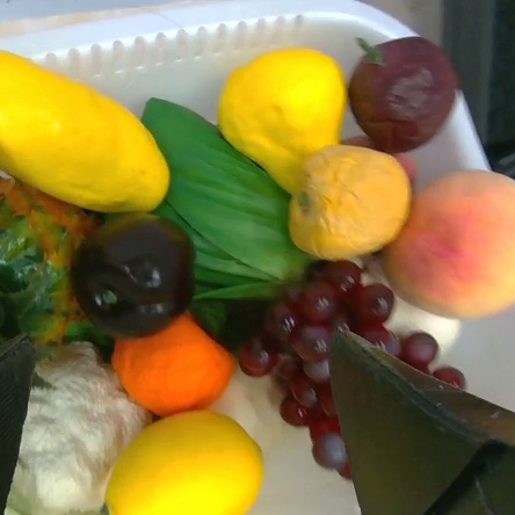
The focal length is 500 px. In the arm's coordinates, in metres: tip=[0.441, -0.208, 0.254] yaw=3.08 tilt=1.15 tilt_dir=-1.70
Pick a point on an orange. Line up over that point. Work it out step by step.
Orange: at (174, 365)
Spot straight below the gripper: (144, 378)
Gap right in the image ≈ 0.016 m
Gap up in the image ≈ 0.007 m
Image right, in the arm's axes = (cos(yaw), sin(yaw)) = (cos(3.08), sin(3.08)) = (-0.998, 0.062)
Image up, in the arm's axes = (-sin(yaw), cos(yaw)) = (-0.062, -0.998)
Move = gap right × image right + gap up × image up = 0.016 × (-0.998, 0.062) + 0.007 × (-0.062, -0.998) = (-0.016, -0.006) m
Target = tip + move = (0.441, -0.208) + (-0.016, -0.006) = (0.425, -0.214) m
Length of the move = √((-0.016)² + (-0.006)²) = 0.017 m
Lined up already (within 0.02 m)? 0.017 < 0.02, so yes
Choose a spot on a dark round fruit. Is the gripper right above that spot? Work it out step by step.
Dark round fruit: at (372, 300)
Spot straight below the gripper: (144, 378)
Gap right in the image ≈ 0.107 m
Gap up in the image ≈ 0.036 m
Image right, in the arm's axes = (cos(yaw), sin(yaw)) = (cos(3.08), sin(3.08)) = (-0.998, 0.062)
Image up, in the arm's axes = (-sin(yaw), cos(yaw)) = (-0.062, -0.998)
Move = gap right × image right + gap up × image up = 0.107 × (-0.998, 0.062) + 0.036 × (-0.062, -0.998) = (-0.109, -0.029) m
Target = tip + move = (0.441, -0.208) + (-0.109, -0.029) = (0.332, -0.237) m
Length of the move = √((-0.109)² + (-0.029)²) = 0.113 m
Lined up (within 0.02 m)? 0.113 ≥ 0.02, so no
